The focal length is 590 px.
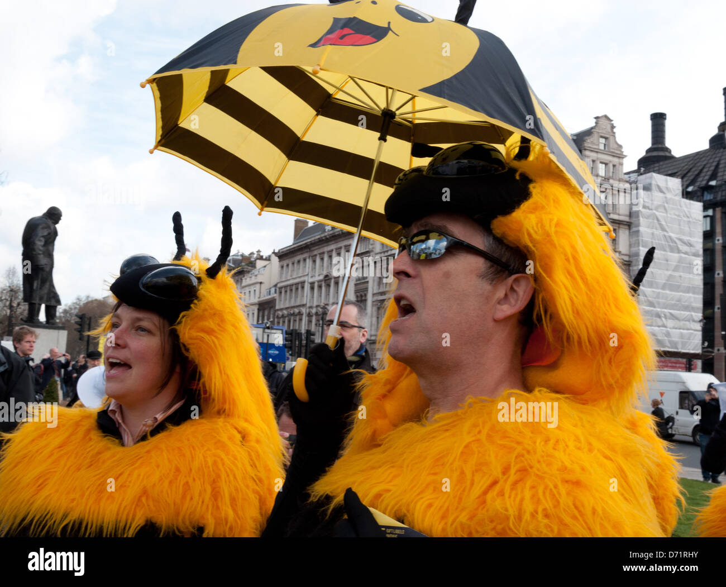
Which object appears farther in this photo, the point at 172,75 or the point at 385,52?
the point at 172,75

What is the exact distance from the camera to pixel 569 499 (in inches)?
53.2

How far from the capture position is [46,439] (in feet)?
8.30

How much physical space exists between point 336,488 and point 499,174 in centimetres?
104

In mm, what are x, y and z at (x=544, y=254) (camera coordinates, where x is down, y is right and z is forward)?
(-108, 502, 1648)

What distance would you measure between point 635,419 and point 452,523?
0.86 m

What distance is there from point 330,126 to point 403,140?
14.8 inches

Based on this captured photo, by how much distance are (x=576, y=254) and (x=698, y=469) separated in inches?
580

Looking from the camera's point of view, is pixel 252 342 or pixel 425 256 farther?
pixel 252 342

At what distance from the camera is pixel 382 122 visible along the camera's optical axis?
2.65 m

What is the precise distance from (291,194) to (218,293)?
29.6 inches

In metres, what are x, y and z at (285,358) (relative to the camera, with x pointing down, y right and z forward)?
(3.34, -4.01, 30.62)

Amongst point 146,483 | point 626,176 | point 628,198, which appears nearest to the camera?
point 146,483

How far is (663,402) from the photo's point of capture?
20.9m

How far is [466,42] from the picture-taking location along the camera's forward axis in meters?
1.75

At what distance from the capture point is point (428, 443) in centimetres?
163

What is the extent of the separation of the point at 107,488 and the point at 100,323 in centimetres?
109

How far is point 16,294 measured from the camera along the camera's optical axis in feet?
143

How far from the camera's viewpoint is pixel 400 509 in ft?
4.95

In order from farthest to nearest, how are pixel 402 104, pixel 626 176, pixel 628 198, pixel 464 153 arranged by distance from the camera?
pixel 626 176
pixel 628 198
pixel 402 104
pixel 464 153

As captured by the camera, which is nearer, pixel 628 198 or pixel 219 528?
pixel 219 528
